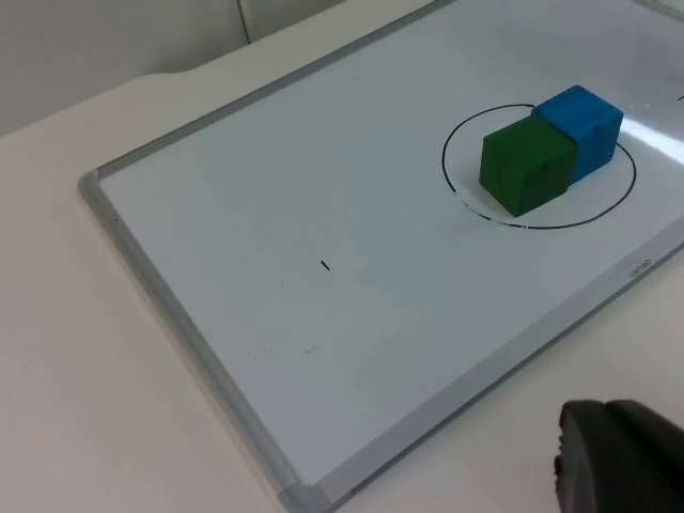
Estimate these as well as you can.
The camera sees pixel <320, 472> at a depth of 40.0 cm.
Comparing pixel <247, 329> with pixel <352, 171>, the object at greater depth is pixel <352, 171>.
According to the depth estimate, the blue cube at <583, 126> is 49.9 cm from the camera.
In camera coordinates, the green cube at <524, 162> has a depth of 48.3 cm.
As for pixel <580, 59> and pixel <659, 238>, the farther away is pixel <580, 59>.
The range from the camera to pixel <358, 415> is 42.2 cm.
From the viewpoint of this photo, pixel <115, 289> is 51.9 cm away.
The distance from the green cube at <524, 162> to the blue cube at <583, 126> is 5.9 cm.
